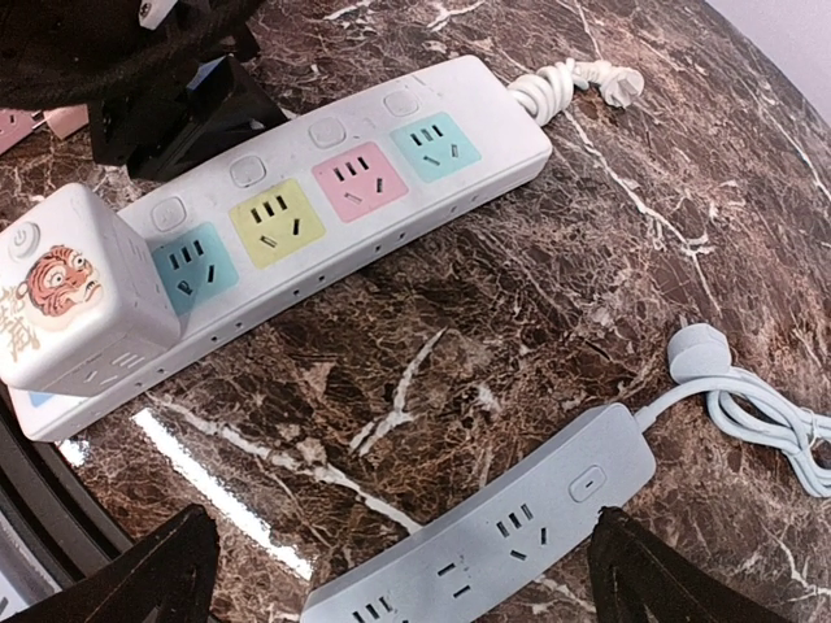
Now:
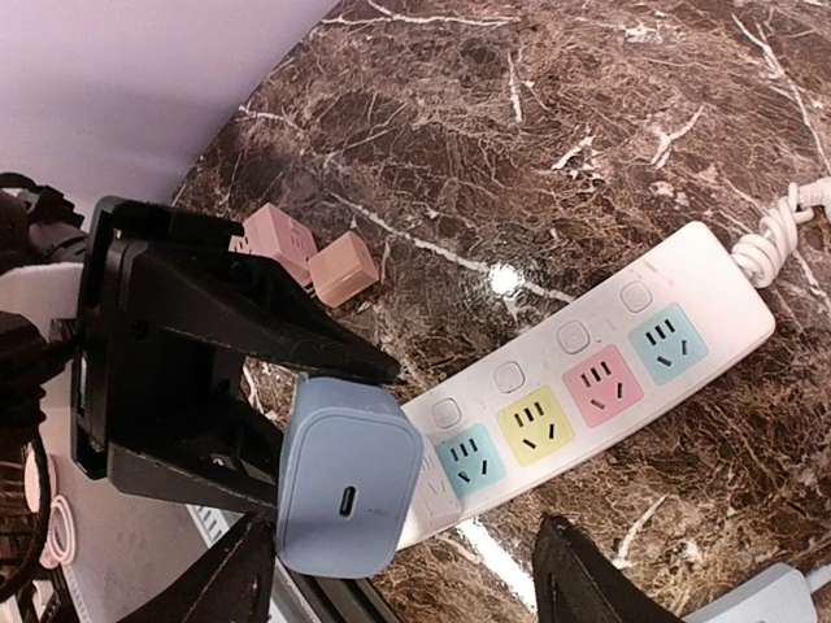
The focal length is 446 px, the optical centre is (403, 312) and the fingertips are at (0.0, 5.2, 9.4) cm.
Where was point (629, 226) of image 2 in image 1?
[396, 69]
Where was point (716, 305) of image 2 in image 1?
[489, 120]
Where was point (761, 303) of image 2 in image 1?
[538, 127]
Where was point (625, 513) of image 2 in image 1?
[395, 352]
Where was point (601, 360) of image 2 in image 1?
[358, 155]
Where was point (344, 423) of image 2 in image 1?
out of view
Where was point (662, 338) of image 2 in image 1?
[429, 140]
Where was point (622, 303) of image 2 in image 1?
[385, 106]
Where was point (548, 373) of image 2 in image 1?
[295, 165]
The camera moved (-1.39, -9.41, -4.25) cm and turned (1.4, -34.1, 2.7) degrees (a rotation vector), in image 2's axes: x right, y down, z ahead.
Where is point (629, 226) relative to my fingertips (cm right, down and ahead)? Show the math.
Match in image 1: (396, 69)
Lens distortion: too large to triangulate
Depth by eye ≈ 25.9 cm
Right of the camera ≈ 14.5 cm
Down from the camera ≈ -5.6 cm
From the fingertips = (right, down, depth) - fingertips = (14.5, -5.6, 25.9) - (0.0, 5.2, 9.4) = (14.5, -10.8, 16.5) cm
Between the fingers? no
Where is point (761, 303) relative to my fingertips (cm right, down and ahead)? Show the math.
Match in image 1: (538, 127)
Lens distortion: too large to triangulate
Depth by eye ≈ 18.3 cm
Right of the camera ≈ 18.9 cm
Down from the camera ≈ -0.5 cm
From the fingertips = (right, down, depth) - fingertips = (18.9, -0.5, 18.3) - (0.0, 5.2, 9.4) = (18.9, -5.7, 8.9) cm
Between the fingers? no
